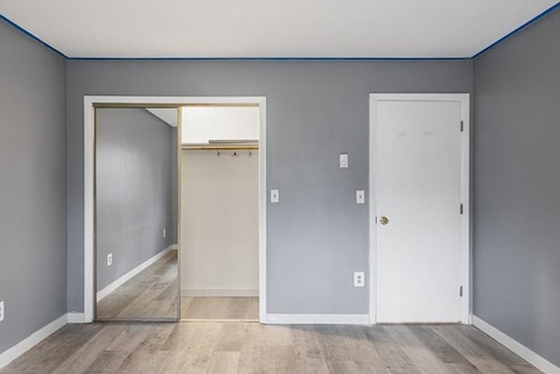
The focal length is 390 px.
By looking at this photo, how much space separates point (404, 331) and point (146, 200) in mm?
2732

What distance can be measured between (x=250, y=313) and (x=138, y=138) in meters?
2.07

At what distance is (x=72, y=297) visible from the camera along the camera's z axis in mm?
3335

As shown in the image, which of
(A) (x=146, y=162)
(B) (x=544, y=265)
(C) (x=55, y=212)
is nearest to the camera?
(B) (x=544, y=265)

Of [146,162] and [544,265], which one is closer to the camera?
[544,265]

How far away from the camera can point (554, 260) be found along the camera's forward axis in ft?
8.16

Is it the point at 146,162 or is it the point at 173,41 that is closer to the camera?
the point at 173,41

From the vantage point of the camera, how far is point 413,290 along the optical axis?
3.41 meters

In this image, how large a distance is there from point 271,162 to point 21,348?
7.67 ft

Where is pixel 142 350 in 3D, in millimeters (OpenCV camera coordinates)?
(-1012, 1203, 2814)

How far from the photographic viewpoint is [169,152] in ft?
12.8

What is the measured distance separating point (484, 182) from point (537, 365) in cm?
139

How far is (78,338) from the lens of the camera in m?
3.00

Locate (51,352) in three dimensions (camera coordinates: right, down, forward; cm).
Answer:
(-165, 120, 275)

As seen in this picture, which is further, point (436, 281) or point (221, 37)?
point (436, 281)

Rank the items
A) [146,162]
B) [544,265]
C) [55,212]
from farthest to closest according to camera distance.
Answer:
1. [146,162]
2. [55,212]
3. [544,265]

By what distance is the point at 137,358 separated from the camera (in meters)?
2.68

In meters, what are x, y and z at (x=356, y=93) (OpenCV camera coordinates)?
(0.66, -0.81, 3.40)

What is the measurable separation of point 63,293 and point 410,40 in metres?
3.52

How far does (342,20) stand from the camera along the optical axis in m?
2.62

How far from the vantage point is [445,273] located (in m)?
3.42

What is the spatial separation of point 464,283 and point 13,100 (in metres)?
3.83

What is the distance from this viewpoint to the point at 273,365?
2.61m
